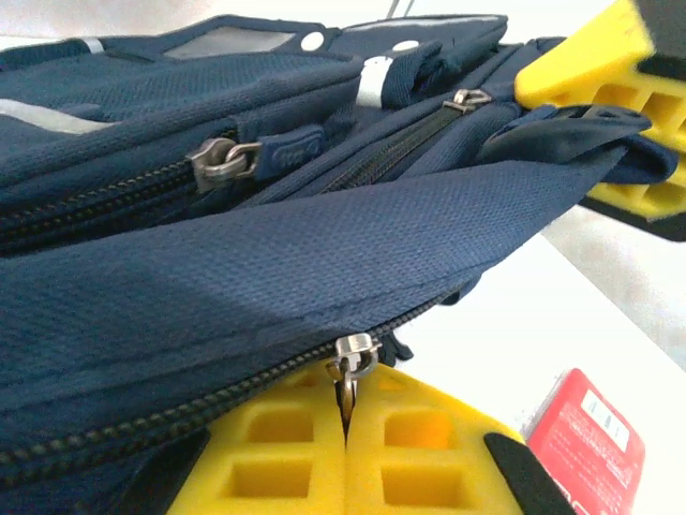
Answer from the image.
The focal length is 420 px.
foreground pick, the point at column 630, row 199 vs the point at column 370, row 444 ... the point at column 370, row 444
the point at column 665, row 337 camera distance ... 478 mm
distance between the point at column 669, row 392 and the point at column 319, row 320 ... 475 mm
